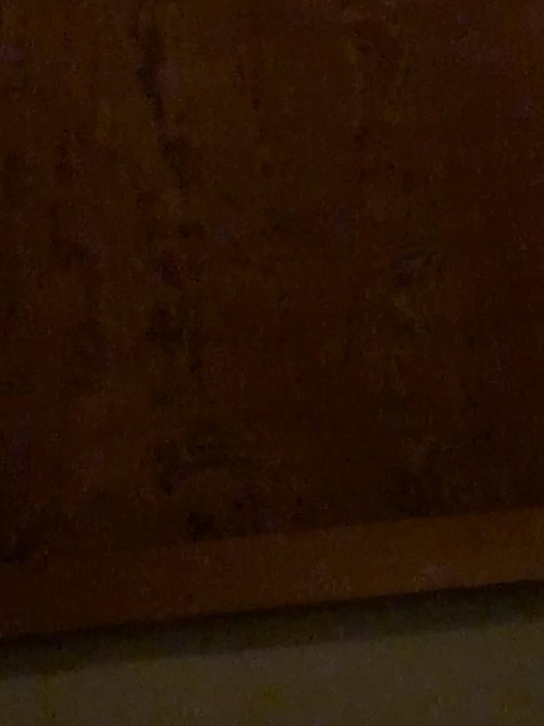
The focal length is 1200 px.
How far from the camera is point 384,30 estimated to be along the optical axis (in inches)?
61.9

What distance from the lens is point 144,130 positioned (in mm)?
1537

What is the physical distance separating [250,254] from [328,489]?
0.33 meters

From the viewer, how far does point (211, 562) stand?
63.9 inches

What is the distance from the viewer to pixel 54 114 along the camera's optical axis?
1.52 m

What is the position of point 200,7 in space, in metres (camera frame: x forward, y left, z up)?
(1.53, 0.09, 0.46)

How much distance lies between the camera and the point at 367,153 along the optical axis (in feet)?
5.21

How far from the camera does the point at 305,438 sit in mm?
1624

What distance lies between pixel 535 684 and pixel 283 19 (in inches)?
38.6

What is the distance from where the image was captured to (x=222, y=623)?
166 centimetres

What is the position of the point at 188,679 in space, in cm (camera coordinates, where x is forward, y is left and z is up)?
(166, 11, -42)

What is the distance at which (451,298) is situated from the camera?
163 centimetres

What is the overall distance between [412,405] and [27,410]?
513 mm

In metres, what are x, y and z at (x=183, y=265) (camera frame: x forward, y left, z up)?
(1.57, 0.12, 0.13)

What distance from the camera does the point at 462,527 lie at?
167cm
